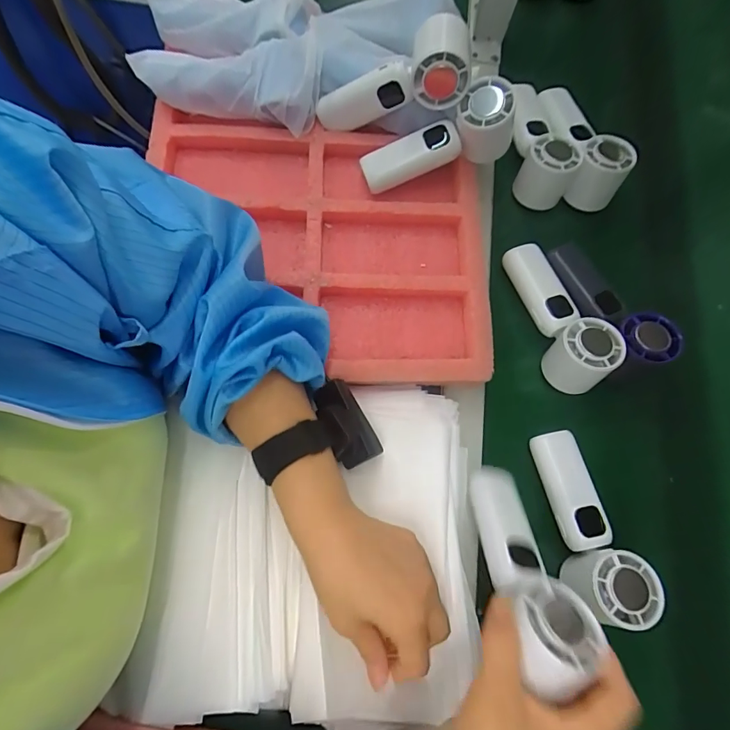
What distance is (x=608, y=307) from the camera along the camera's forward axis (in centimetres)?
41.3

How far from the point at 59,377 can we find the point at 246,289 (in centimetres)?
12.5

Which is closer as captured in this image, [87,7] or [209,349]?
[209,349]

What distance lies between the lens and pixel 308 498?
11.79 inches

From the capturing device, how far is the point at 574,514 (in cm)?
36.0

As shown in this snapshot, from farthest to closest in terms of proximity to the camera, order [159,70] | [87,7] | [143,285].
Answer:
[87,7] > [159,70] > [143,285]

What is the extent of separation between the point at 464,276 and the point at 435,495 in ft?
0.673

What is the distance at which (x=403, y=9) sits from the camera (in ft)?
1.456

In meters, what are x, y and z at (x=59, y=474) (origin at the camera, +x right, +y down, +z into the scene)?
(-0.153, 0.055, 0.214)

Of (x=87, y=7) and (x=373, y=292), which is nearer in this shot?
(x=373, y=292)

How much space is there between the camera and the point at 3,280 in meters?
0.167

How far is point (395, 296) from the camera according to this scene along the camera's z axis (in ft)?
1.345

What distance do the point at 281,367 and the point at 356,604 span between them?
16.8 centimetres

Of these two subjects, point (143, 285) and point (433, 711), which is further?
point (433, 711)

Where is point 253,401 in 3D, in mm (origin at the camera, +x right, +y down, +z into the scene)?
(-84, 27, 321)

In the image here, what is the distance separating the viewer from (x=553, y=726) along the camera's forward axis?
0.234m

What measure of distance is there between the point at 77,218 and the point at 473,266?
1.050 ft

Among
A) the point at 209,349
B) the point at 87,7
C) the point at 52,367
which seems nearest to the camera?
the point at 52,367

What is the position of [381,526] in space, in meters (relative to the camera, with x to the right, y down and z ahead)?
(0.013, 0.119, 0.314)

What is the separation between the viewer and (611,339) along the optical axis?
378 millimetres

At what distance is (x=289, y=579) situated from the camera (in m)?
0.335

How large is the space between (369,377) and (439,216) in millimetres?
184

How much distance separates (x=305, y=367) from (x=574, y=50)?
2.190 feet
